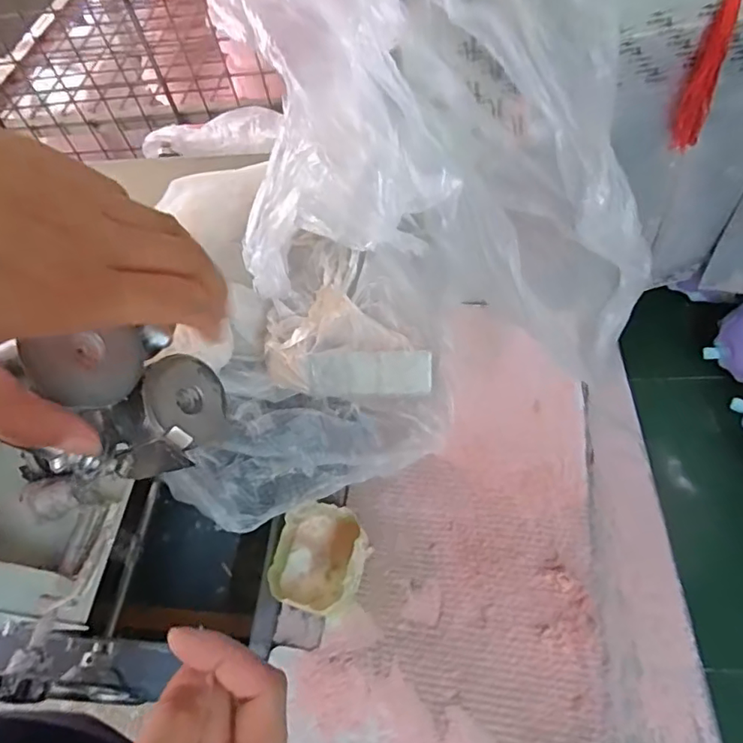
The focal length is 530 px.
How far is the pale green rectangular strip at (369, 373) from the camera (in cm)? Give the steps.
Opposite edges: (307, 372), (432, 373)
Real span ≈ 8.1 cm
Span in the image = √((432 − 307)² + (373 − 372)²) = 125 px
Depth = focal length × real span ÷ span in the image = 530 × 8.1 ÷ 125 = 34.3 cm
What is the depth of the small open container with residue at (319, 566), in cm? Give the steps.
Opposite edges: (336, 505), (303, 611)
Real span ≈ 10.4 cm
Span in the image = √((336 − 303)² + (611 − 505)²) = 111 px
Depth = focal length × real span ÷ span in the image = 530 × 10.4 ÷ 111 = 49.7 cm
